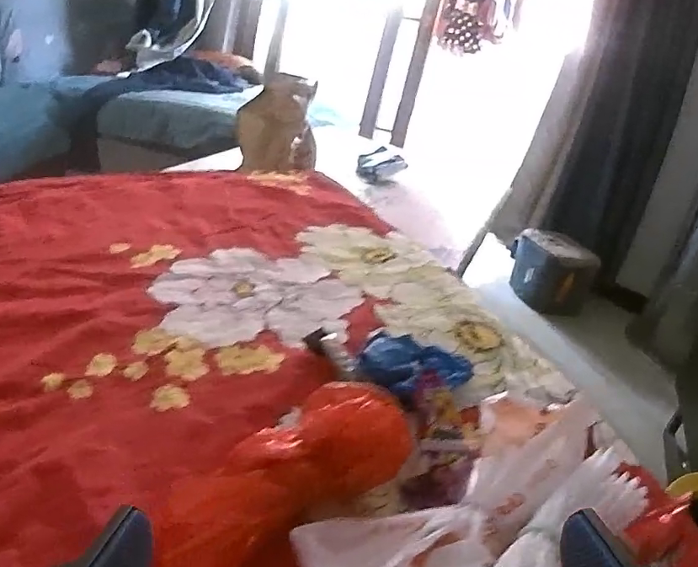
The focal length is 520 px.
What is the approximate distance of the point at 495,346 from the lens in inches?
15.62

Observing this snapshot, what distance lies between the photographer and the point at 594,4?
5.474 ft

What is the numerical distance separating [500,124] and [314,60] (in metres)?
1.052

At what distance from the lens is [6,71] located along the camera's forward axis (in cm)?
202.5

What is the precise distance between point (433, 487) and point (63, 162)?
6.837 feet

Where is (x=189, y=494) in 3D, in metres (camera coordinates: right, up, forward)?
(-0.065, -0.083, 0.190)

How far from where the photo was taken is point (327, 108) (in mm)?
2248

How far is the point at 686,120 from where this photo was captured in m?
1.710

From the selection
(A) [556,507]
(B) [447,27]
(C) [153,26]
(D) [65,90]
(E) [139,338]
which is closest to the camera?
(A) [556,507]

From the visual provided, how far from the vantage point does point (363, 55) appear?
2509 millimetres

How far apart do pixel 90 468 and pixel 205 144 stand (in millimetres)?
1643

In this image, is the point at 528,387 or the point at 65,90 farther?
the point at 65,90

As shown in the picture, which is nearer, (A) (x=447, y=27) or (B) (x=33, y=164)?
(B) (x=33, y=164)

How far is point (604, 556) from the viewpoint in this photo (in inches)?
3.24

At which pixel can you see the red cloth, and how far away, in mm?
(42, 342), 301 mm

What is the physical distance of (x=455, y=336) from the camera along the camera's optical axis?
40.1 centimetres

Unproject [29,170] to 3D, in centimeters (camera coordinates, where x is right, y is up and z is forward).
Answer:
(-119.1, 47.4, 165.8)

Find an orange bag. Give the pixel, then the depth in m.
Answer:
[295, 485], 0.204 m

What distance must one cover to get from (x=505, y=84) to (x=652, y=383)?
1882mm
